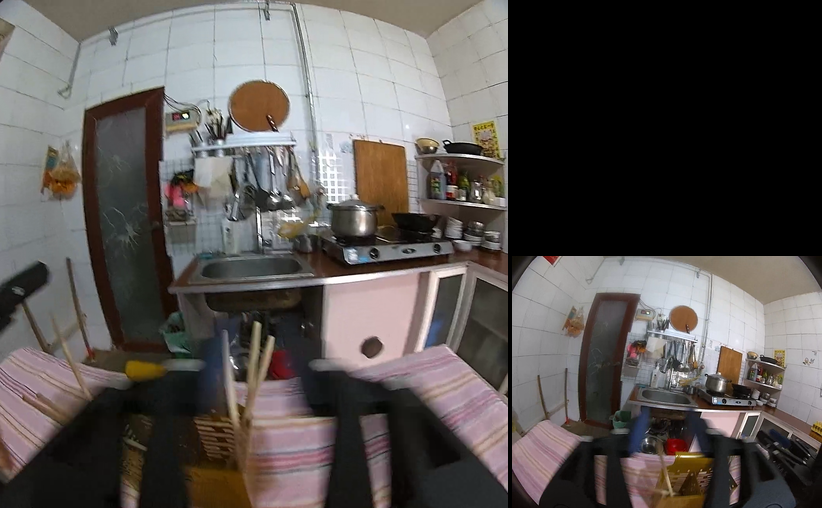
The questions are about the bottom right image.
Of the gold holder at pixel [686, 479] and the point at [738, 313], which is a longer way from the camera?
the point at [738, 313]
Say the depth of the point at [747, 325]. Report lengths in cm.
153.3 cm
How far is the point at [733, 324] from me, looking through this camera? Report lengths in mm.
1488 mm
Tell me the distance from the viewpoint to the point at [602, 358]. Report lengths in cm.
132.3 cm
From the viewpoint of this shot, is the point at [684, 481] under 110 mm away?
no
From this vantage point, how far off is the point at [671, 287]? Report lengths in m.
1.267 m
